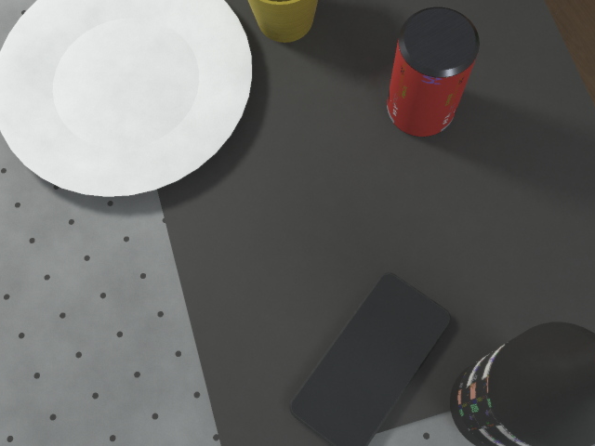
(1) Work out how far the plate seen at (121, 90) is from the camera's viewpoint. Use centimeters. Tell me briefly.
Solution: The depth is 71.8 cm.
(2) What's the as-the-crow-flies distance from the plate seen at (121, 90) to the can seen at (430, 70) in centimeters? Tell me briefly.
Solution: Looks like 31.4 cm.
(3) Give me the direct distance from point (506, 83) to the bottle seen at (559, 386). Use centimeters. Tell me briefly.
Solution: About 39.3 cm.
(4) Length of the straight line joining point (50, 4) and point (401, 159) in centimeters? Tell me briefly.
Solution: Estimated: 39.0 cm.
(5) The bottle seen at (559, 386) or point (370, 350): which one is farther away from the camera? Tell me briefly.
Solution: Point (370, 350) is the farther one.
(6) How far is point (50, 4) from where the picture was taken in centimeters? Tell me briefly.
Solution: Close to 73.8 cm.
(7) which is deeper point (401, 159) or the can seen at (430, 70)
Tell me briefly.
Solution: Point (401, 159) is further away.
